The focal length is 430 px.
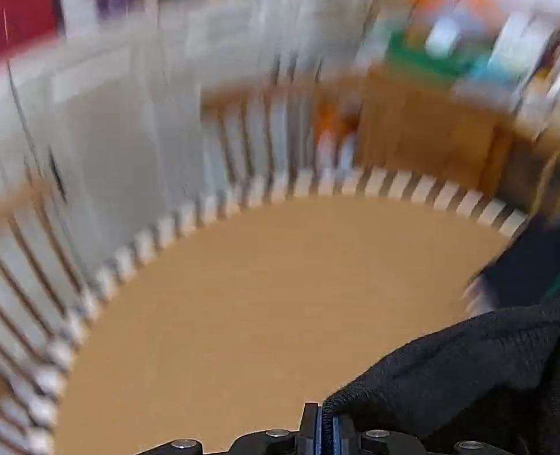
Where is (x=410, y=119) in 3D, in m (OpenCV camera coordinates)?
(0.356, -0.318, 1.156)

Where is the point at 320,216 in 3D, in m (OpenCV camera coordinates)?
(0.076, -0.020, 0.815)

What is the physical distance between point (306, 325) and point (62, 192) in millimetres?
923

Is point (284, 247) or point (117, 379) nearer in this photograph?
point (117, 379)

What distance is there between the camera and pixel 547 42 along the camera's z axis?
2.955 ft

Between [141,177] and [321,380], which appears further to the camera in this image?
[141,177]

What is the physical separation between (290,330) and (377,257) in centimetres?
21.4

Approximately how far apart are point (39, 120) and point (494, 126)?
3.848 ft

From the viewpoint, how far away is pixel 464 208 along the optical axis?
83.3cm

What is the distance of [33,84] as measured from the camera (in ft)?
3.18

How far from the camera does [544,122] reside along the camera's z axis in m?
0.85

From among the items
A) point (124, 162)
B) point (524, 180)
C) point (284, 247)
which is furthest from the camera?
point (124, 162)

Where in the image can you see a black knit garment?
[483,365]

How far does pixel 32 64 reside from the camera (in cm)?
96.3

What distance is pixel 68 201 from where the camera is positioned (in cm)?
120.0

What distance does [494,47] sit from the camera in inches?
39.66

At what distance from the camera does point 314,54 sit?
1544 millimetres

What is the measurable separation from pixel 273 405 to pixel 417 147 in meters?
0.91

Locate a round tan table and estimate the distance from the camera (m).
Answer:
(265, 302), 0.657 m
